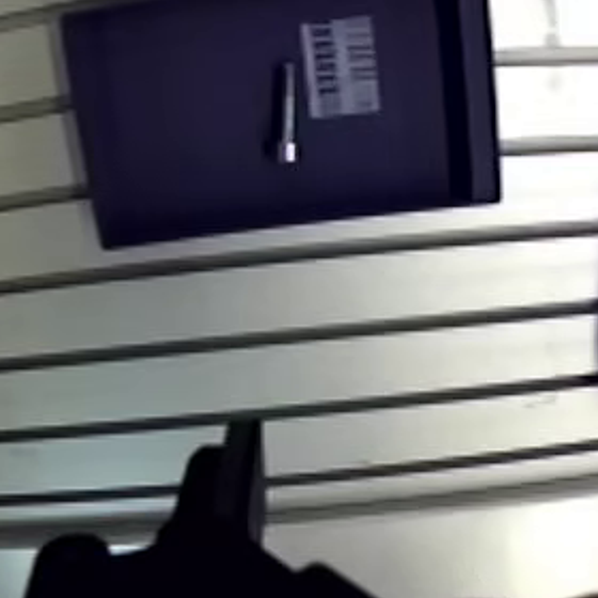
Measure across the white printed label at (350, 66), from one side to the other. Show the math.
True size ≈ 3.6 cm
Edges: (306, 70), (377, 64)
Apparent size = √((377 − 306)² + (70 − 64)²) = 71 px
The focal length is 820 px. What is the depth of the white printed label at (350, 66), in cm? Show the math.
Depth = focal length × true size ÷ apparent size = 820 × 3.6 ÷ 71 = 41.6 cm
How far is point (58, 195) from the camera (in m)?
0.44
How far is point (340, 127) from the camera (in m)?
0.42
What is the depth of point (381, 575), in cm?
54.1
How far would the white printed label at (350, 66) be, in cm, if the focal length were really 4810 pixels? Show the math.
Depth = focal length × true size ÷ apparent size = 4810 × 3.6 ÷ 71 = 243.9 cm
